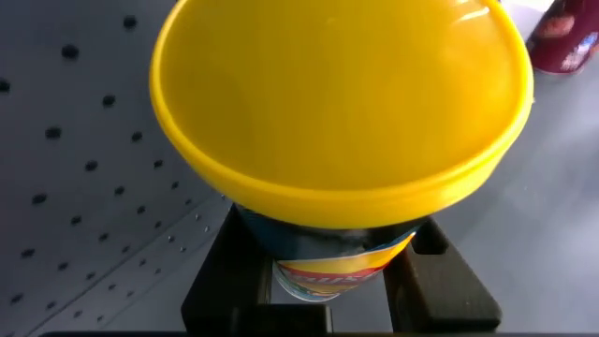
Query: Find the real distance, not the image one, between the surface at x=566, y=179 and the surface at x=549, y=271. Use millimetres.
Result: 99 mm
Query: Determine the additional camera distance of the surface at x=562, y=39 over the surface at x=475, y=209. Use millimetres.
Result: 42 mm
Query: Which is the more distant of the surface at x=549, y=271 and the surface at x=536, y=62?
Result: The surface at x=536, y=62
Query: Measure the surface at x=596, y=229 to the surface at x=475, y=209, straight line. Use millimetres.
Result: 93 mm
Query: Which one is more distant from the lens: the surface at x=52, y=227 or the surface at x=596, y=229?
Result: The surface at x=596, y=229
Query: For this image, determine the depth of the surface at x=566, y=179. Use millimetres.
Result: 278 mm
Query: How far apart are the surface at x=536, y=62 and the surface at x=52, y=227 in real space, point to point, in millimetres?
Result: 469 mm
